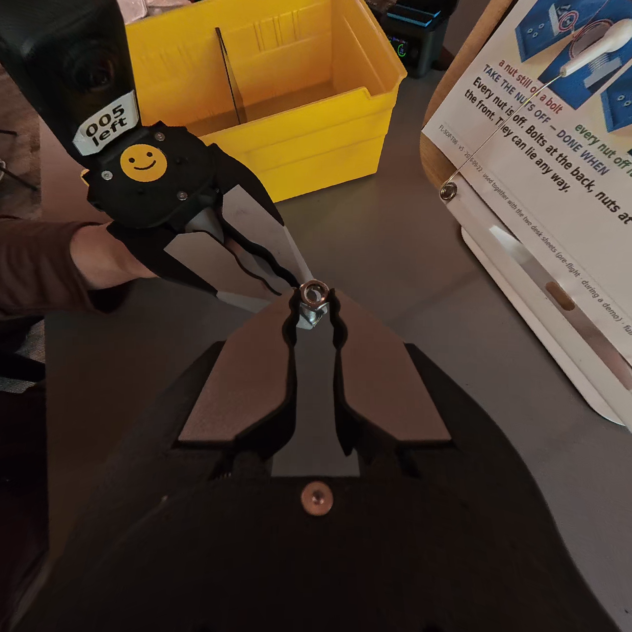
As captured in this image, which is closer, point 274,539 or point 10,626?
point 274,539

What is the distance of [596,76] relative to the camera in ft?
0.438

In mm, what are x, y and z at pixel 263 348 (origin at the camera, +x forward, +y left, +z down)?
(93, 18, 11)

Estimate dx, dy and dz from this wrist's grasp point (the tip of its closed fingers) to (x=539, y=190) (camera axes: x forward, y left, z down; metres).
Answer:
(0.004, -0.133, -0.061)

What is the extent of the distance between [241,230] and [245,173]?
0.133 ft

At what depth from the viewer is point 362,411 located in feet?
0.231

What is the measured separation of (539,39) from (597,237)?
0.114 metres

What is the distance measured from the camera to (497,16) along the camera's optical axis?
161 mm

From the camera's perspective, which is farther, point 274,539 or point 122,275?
point 122,275

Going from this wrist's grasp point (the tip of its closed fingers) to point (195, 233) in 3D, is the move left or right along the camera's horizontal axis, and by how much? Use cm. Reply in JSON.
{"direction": "left", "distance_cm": 7.4}

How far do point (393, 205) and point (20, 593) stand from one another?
561 millimetres

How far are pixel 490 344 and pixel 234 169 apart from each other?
0.253 metres

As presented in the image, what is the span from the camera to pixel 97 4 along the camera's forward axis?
9.2 centimetres

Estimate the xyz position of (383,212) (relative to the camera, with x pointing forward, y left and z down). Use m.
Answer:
(0.297, -0.076, -0.116)

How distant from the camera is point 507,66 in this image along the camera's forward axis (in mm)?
159

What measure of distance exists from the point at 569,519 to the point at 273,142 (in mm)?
378

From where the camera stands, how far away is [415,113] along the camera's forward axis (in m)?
0.341

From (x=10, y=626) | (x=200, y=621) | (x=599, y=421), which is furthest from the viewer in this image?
(x=10, y=626)

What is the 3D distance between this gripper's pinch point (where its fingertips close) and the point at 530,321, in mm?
211

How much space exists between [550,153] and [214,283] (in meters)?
0.209

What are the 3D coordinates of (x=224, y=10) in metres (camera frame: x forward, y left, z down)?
(0.295, 0.102, -0.340)

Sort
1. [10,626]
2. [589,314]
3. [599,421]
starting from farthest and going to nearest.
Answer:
[10,626]
[599,421]
[589,314]

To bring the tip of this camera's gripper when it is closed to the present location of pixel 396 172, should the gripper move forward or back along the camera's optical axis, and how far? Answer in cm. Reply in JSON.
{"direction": "forward", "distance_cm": 16.1}

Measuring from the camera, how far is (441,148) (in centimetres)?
19.6

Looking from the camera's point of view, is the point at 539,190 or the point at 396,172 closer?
the point at 539,190

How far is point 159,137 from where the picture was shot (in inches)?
6.54

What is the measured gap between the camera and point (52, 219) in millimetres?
347
